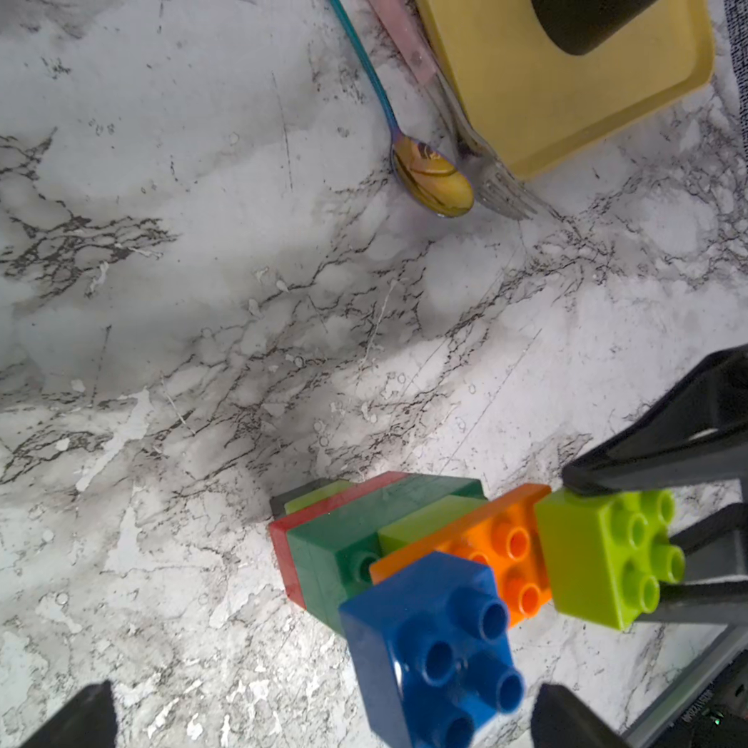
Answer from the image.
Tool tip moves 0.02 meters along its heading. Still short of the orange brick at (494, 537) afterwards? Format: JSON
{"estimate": true}
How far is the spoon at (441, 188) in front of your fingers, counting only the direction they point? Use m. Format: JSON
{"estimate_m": 0.224}
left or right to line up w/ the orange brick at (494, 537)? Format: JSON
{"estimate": "right"}
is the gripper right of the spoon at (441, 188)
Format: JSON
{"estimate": false}
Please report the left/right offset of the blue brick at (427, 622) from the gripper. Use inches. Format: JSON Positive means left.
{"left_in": -0.8}
